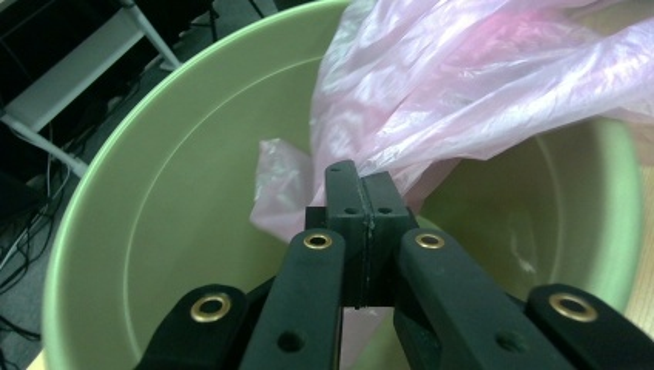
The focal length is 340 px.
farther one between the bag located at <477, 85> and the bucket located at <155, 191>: bucket
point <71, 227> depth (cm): 14
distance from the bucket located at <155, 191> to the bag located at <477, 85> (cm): 17
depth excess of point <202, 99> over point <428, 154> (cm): 9
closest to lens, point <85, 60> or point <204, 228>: point <204, 228>
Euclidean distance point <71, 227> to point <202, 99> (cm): 10
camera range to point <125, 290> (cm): 15
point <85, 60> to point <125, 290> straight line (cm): 189
